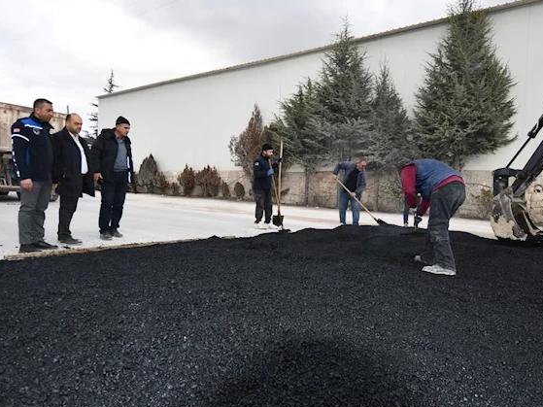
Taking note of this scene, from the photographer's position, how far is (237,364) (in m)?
1.95

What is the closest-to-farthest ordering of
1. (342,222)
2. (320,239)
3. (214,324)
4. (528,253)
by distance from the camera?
1. (214,324)
2. (528,253)
3. (320,239)
4. (342,222)

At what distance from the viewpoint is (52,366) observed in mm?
2004

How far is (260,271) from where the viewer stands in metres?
3.39

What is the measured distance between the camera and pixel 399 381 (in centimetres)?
182

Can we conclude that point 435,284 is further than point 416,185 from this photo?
No

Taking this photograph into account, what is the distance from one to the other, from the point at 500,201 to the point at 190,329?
13.9 feet

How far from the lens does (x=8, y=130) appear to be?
10.9 metres

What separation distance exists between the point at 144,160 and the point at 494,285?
20057 millimetres

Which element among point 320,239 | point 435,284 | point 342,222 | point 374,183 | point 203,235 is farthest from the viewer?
point 374,183

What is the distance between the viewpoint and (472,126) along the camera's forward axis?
10.1 m

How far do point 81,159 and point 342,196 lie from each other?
4.32 metres

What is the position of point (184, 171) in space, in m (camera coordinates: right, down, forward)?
(-3.76, -1.38, 19.23)

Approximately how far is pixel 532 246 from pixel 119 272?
4.65 metres

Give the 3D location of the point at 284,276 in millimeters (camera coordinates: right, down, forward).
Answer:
(100, 552, 3246)

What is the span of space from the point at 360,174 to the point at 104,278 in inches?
217

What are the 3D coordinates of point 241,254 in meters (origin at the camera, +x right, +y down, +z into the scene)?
(-0.28, 0.49, 4.09)

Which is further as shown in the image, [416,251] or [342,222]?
[342,222]

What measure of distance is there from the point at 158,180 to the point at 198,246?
54.6 ft

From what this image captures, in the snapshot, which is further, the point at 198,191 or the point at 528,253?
the point at 198,191

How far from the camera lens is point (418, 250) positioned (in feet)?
15.2

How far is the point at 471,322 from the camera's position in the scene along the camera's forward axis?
8.02ft

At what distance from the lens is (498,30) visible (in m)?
10.6
